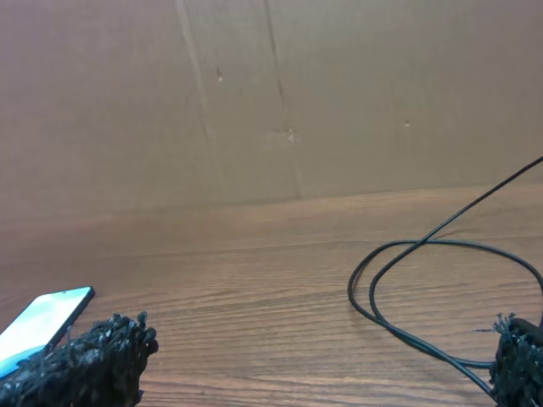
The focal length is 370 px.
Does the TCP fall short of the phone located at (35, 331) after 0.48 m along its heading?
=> No.
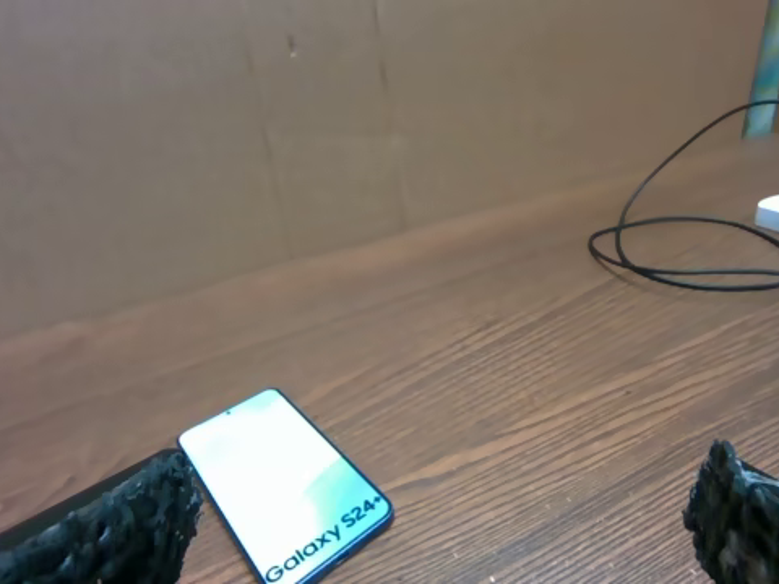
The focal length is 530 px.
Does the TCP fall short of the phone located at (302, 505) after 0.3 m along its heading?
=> No.
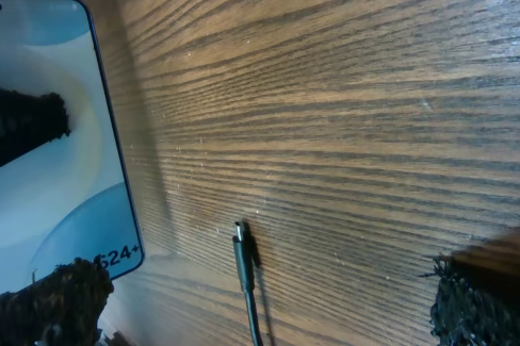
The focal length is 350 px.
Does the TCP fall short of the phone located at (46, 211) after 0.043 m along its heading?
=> Yes.
